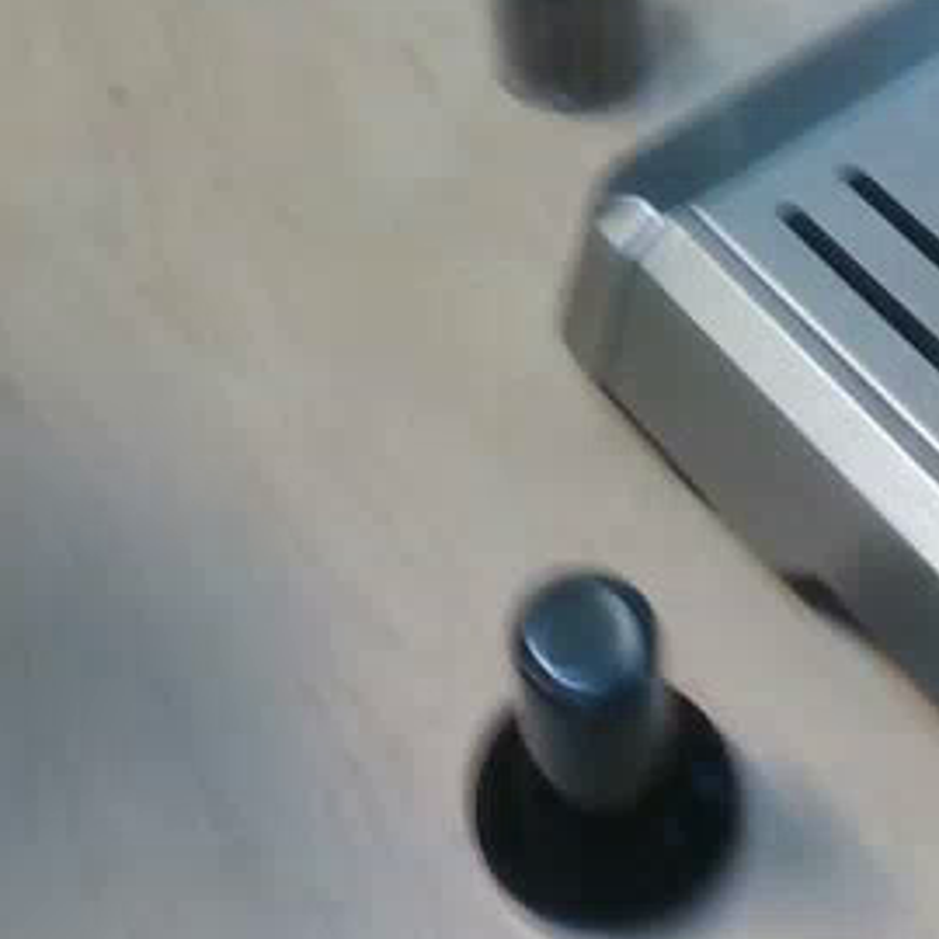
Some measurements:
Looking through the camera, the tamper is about 351 mm away.
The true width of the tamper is 45 mm.
